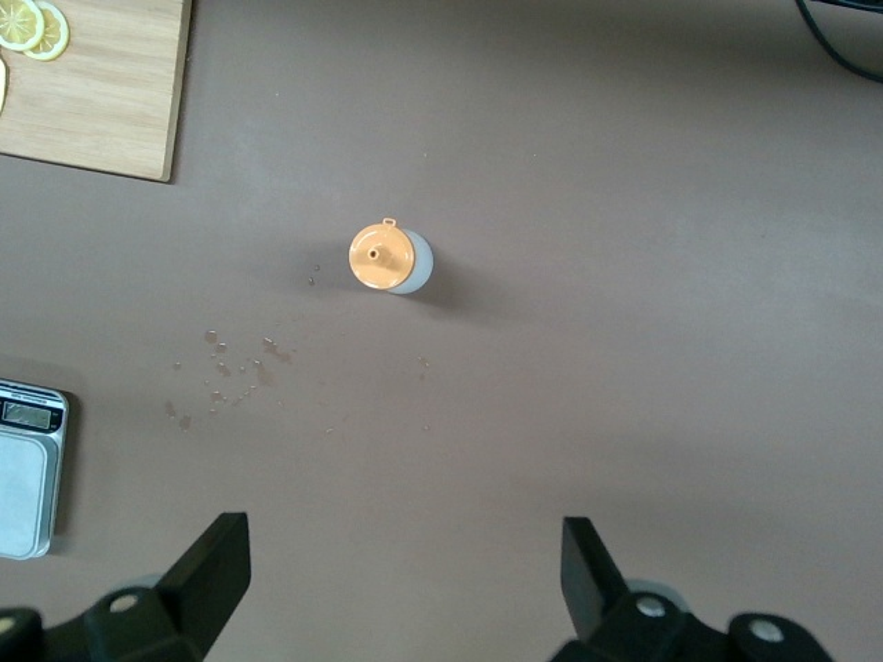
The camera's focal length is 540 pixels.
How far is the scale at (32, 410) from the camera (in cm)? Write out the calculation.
Real size ~ 19.5 cm
Opposite edges: (34, 386), (34, 556)
Size in the image = 556 - 386 = 170 px
Distance = focal length * real size / size in the image = 540 * 19.5 / 170 = 61.9 cm
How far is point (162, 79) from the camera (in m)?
0.568
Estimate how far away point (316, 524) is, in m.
0.628
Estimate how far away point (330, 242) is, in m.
0.594
